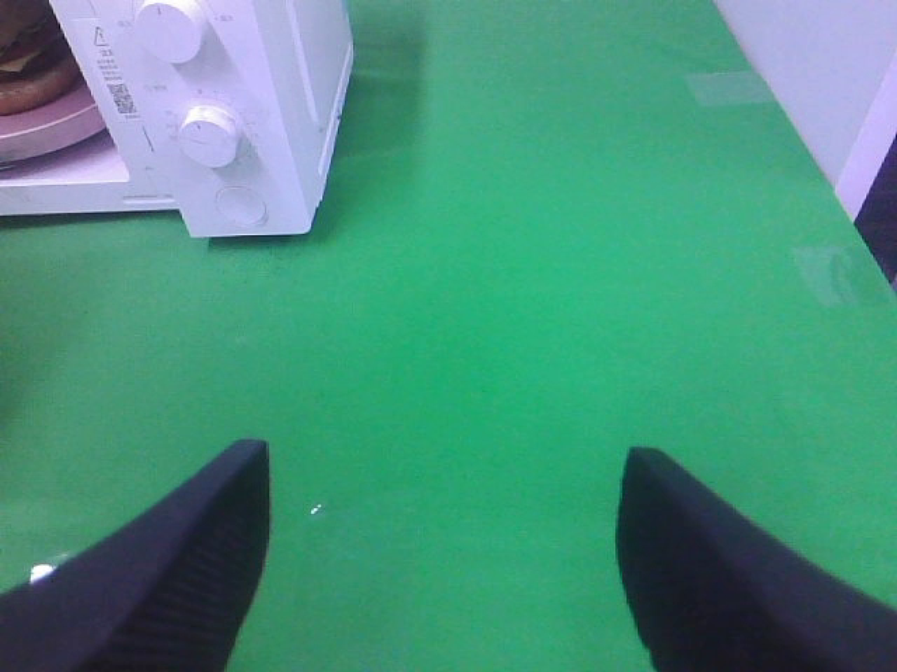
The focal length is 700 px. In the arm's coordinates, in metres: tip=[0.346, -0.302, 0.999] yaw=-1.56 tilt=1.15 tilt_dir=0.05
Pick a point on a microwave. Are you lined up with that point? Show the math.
Microwave: pixel (198, 108)
Spot straight below the gripper: below the picture
Error right in the picture ≈ -0.160 m
Error up in the picture ≈ 0.341 m
Picture right, in the arm's axes = (cos(yaw), sin(yaw)) = (cos(-1.56), sin(-1.56)) = (0.011, -1.000)
Picture up, in the arm's axes = (-sin(yaw), cos(yaw)) = (1.000, 0.011)
Move = error right × picture right + error up × picture up = -0.160 × (0.011, -1.000) + 0.341 × (1.000, 0.011) = (0.339, 0.164) m
Target = tip + move = (0.346, -0.302) + (0.339, 0.164) = (0.685, -0.138) m
Distance to move = √(0.339² + 0.164²) = 0.377 m
Lined up (within 0.02 m)? 0.377 ≥ 0.02, so no
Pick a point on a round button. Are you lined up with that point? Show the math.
Round button: pixel (170, 27)
Spot straight below the gripper: below the picture
Error right in the picture ≈ -0.154 m
Error up in the picture ≈ 0.327 m
Picture right, in the arm's axes = (cos(yaw), sin(yaw)) = (cos(-1.56), sin(-1.56)) = (0.011, -1.000)
Picture up, in the arm's axes = (-sin(yaw), cos(yaw)) = (1.000, 0.011)
Move = error right × picture right + error up × picture up = -0.154 × (0.011, -1.000) + 0.327 × (1.000, 0.011) = (0.325, 0.158) m
Target = tip + move = (0.346, -0.302) + (0.325, 0.158) = (0.671, -0.144) m
Distance to move = √(0.325² + 0.158²) = 0.361 m
Lined up (within 0.02 m)? 0.361 ≥ 0.02, so no
